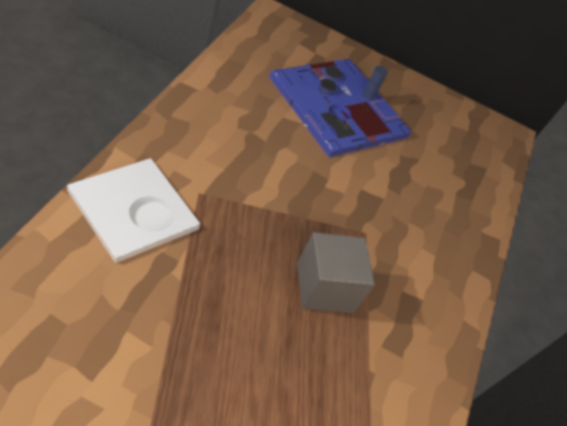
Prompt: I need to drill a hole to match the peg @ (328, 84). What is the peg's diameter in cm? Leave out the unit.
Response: 2.5

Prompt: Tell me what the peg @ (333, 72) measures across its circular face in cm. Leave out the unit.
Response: 2.7

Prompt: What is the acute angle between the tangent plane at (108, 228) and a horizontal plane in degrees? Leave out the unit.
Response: 0

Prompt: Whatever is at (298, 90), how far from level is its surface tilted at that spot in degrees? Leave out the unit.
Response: 1

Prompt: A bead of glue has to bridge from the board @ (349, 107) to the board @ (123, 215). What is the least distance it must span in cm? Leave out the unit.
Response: 22.7

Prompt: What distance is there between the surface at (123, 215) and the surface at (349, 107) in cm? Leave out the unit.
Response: 38.3

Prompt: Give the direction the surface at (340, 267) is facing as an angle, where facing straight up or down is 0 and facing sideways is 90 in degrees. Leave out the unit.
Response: 0

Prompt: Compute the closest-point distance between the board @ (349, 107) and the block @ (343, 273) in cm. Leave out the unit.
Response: 18.1

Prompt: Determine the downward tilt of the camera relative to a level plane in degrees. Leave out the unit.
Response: 46

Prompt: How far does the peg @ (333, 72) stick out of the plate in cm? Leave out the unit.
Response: 0.7

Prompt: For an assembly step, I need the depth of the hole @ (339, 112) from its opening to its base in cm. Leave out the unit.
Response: 0.8

